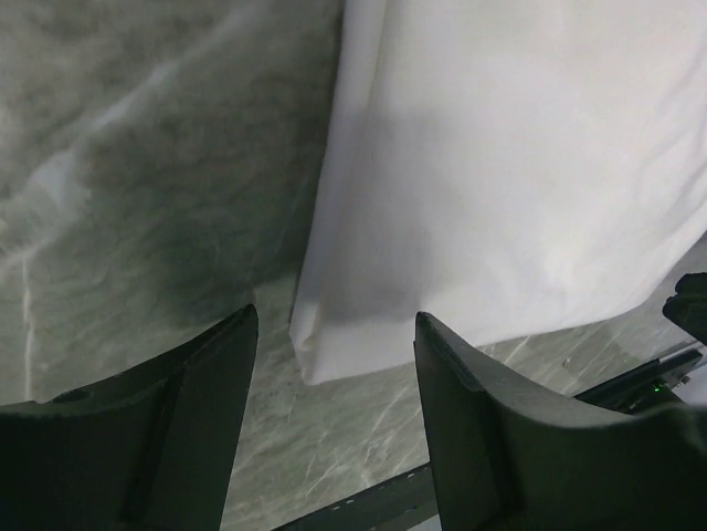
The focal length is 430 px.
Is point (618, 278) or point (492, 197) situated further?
point (618, 278)

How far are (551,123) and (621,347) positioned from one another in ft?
1.020

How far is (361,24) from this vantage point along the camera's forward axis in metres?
0.113

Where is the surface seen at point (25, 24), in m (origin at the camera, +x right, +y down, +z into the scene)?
(-0.065, -0.048, 0.085)

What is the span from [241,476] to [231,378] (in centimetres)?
13.6

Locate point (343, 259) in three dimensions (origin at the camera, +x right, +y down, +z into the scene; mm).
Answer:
(-3, -3, 143)

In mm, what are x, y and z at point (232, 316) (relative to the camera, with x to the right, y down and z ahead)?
(-37, 15, 133)

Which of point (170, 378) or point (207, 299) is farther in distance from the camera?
point (207, 299)

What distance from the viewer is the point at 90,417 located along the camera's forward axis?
0.057 m

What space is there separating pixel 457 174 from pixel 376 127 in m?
0.032

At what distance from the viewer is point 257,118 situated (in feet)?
0.382

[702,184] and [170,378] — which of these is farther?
[702,184]

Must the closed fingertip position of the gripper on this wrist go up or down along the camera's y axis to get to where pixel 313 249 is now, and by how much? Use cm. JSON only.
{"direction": "up", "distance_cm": 2.4}

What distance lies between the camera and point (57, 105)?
95 mm

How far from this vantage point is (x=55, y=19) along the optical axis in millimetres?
86

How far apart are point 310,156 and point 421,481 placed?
30.9cm

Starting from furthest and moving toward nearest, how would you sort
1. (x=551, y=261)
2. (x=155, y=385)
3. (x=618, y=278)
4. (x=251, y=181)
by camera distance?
1. (x=618, y=278)
2. (x=551, y=261)
3. (x=251, y=181)
4. (x=155, y=385)

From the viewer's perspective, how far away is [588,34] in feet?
0.416

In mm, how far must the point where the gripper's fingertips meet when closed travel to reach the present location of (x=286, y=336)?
34

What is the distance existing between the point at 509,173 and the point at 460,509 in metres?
0.106

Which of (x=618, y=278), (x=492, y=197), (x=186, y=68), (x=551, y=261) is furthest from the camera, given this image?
(x=618, y=278)

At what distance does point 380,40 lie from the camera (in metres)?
0.117

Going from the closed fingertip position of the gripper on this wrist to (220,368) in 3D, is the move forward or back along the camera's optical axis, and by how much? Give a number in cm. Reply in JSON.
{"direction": "back", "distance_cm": 3.9}

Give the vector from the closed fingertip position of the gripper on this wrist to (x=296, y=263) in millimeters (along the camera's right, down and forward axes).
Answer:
(-14, -19, 4)

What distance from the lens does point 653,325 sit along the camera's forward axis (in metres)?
0.376

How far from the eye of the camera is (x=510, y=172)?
5.77 inches

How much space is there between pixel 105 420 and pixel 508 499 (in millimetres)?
59
